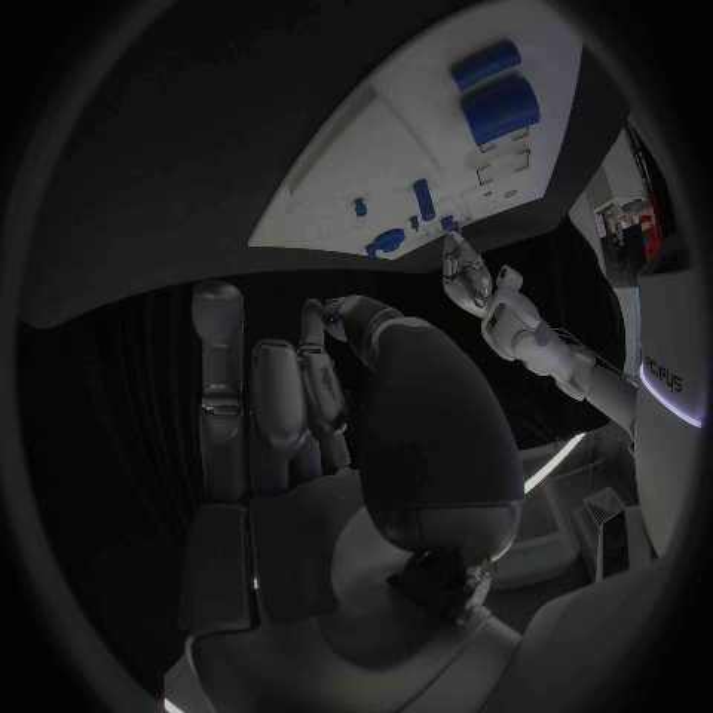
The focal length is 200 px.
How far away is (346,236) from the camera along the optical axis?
0.999 ft

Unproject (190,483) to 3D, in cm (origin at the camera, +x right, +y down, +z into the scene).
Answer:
(-92.8, 59.2, 84.8)

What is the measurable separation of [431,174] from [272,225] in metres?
0.185

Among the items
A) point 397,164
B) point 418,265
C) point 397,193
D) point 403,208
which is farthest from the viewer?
point 418,265

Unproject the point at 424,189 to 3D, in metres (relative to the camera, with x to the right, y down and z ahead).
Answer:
(0.079, -0.144, 0.180)

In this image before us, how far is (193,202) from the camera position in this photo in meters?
0.127

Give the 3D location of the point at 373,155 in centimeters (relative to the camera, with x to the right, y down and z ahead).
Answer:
(1.8, -13.3, 13.4)

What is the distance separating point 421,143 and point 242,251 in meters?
0.244

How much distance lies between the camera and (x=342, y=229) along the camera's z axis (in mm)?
276

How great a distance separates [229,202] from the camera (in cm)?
15.1

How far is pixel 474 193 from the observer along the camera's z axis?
23.2 centimetres

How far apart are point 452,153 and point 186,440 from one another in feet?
4.269

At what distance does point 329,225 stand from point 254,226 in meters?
0.100

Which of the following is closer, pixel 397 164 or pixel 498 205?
pixel 397 164

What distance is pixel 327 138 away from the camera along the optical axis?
11.6cm

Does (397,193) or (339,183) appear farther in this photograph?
(397,193)

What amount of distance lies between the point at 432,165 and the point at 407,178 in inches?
1.15

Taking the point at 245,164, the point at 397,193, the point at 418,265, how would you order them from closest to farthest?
the point at 245,164 → the point at 397,193 → the point at 418,265

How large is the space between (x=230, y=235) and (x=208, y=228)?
34mm

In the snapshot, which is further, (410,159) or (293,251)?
(293,251)

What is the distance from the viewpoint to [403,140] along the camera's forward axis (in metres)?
0.123

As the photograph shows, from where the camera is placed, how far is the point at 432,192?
0.224 metres

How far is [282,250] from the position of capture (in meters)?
0.288
